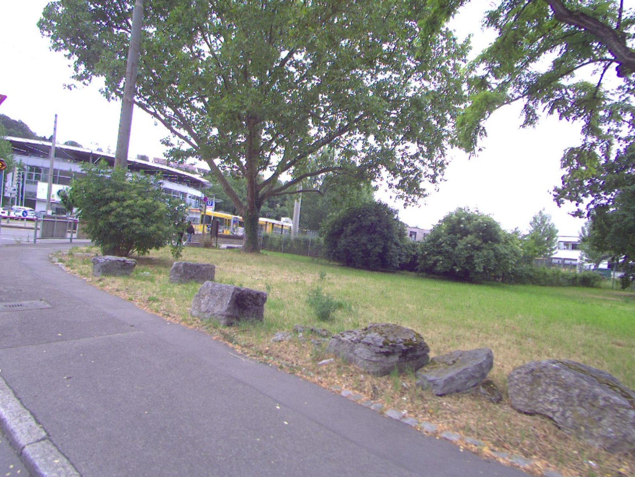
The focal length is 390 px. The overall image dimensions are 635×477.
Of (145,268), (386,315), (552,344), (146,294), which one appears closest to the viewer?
(552,344)

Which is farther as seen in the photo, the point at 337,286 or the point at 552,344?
the point at 337,286

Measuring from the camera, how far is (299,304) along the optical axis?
26.1 feet

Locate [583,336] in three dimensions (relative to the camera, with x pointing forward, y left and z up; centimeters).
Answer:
(740, -520, -185)

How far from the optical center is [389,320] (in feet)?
24.5

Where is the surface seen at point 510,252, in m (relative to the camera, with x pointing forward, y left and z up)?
(20.02, -10.08, -0.71)

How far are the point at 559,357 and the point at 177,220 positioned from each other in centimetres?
1089

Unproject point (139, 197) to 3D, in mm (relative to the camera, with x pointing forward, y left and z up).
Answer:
(11250, 4995, 1092)

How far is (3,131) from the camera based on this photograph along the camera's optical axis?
6353 centimetres

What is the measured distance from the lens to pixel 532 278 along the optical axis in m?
25.7

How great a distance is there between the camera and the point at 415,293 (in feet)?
39.6

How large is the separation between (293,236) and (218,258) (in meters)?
14.9

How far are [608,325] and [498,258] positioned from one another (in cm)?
1113

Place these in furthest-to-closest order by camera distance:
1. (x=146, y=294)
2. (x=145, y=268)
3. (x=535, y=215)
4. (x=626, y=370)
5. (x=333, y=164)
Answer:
(x=535, y=215) → (x=333, y=164) → (x=145, y=268) → (x=146, y=294) → (x=626, y=370)

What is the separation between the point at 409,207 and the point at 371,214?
2391 mm

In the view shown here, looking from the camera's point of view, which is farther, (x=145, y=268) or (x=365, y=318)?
(x=145, y=268)

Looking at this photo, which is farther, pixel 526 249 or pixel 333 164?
pixel 526 249

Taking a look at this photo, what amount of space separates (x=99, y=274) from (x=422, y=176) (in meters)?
18.0

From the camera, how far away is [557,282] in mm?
27930

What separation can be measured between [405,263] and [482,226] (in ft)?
25.7

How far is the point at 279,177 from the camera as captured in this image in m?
20.0

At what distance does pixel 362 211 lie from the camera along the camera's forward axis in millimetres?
23952

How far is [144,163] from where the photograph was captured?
259 ft
